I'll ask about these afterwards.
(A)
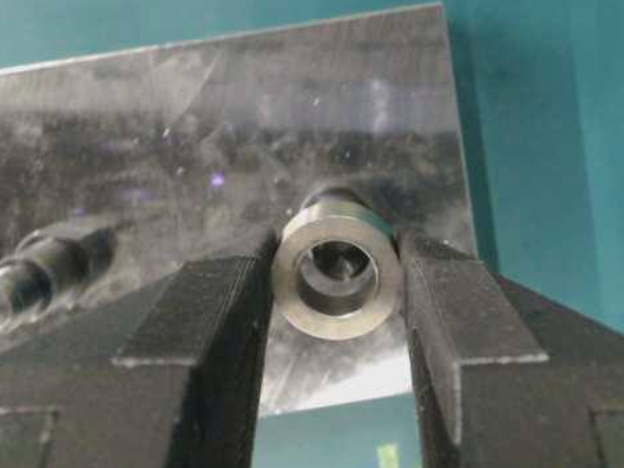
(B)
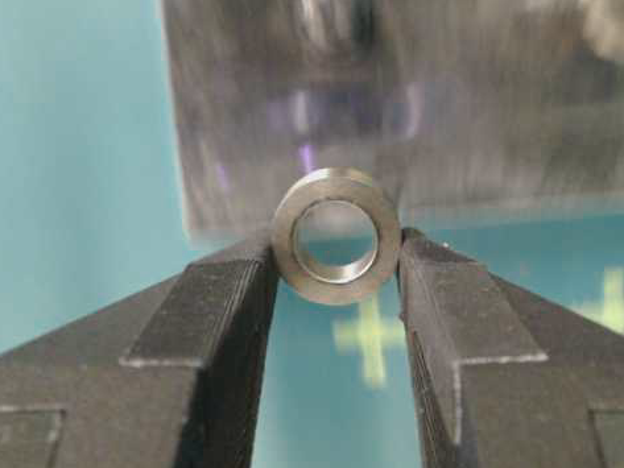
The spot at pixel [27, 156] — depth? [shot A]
21.5 cm
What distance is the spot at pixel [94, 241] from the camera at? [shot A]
21.3 cm
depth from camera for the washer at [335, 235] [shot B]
23.3 cm
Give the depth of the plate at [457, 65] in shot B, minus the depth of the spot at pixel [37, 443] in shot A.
14.1 cm
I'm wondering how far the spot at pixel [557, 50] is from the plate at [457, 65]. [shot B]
2.6 cm
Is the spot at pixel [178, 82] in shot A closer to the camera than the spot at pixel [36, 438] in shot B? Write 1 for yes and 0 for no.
0
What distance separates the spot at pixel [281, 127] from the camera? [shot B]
22.5 cm
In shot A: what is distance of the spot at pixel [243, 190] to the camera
21.7 cm
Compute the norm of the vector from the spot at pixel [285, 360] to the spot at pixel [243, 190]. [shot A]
4.5 cm
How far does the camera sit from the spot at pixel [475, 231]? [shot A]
24.3 cm
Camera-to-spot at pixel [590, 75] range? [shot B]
21.9 cm
